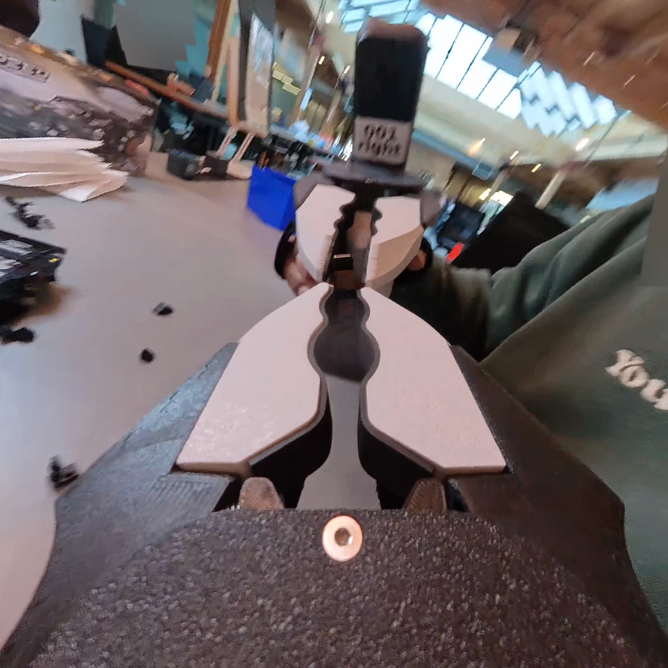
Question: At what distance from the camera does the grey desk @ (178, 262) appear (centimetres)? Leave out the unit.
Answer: 41.8

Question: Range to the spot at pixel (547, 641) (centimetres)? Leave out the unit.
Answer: 4.1

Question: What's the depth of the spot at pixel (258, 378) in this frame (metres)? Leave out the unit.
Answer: 0.084

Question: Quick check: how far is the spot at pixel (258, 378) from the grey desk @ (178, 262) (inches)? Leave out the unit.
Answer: 15.4

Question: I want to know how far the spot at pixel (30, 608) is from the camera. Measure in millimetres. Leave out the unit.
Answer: 49

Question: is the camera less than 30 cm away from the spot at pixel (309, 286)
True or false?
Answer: true

